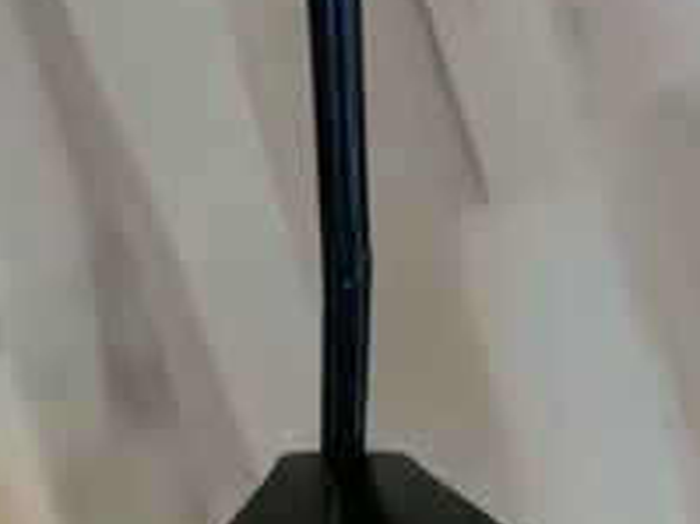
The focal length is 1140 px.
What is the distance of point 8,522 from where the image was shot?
12.92 inches

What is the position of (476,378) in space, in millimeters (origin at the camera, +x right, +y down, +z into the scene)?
(36, 34, 336)

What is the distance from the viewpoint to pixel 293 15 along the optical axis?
33.2 cm

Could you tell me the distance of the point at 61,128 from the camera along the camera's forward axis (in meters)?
0.33

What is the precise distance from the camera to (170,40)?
33.0cm

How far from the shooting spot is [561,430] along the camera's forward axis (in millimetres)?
337

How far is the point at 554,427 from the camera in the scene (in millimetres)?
337

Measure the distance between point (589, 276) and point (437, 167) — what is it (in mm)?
54

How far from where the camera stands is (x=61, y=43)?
0.33 metres

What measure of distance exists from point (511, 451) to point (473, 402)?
0.02 m

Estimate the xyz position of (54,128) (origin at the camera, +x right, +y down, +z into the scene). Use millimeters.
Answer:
(-86, -38, 328)

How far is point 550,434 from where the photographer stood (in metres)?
0.34

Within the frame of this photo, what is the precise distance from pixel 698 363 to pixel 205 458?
145 mm

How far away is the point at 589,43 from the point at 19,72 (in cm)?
16.3

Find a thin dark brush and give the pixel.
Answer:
[328,121]
